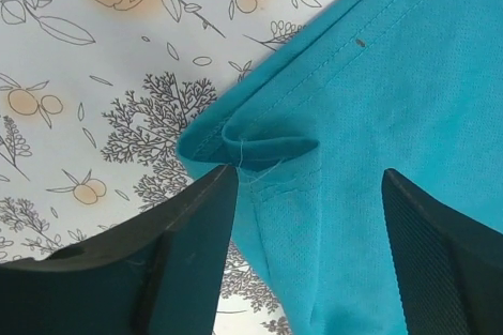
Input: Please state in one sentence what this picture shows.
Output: A teal piece of fabric with stitched edges and a folded corner lies on a white surface printed with botanical line drawings, with two dark gripper fingers in the foreground.
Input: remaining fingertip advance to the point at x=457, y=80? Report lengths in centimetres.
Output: 5.4 centimetres
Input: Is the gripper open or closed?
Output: The gripper is open.
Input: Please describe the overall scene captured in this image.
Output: The view looks down on a teal fabric item with visible stitching, one corner of which is folded over. It rests on a whitish surface decorated with outlined leaves, branching plants and orange-tinted round fruits. Two dark gripper fingers extend into the view from the lower left and lower right.
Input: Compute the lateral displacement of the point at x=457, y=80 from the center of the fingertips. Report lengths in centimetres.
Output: Right: 6.7 centimetres
